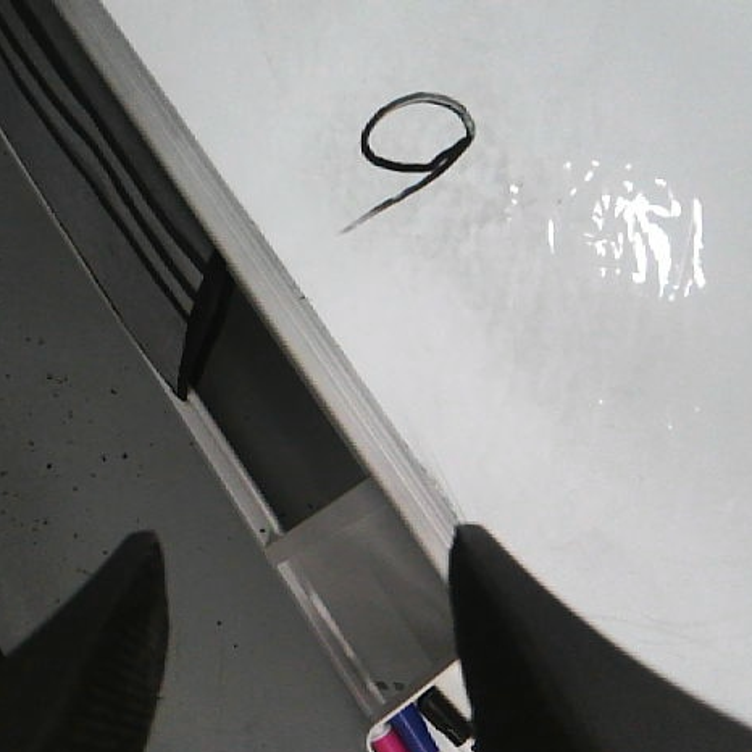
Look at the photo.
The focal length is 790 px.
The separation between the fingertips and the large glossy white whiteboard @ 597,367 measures 194 mm.
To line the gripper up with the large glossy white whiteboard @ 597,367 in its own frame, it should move 103 mm to the right and 26 mm down.
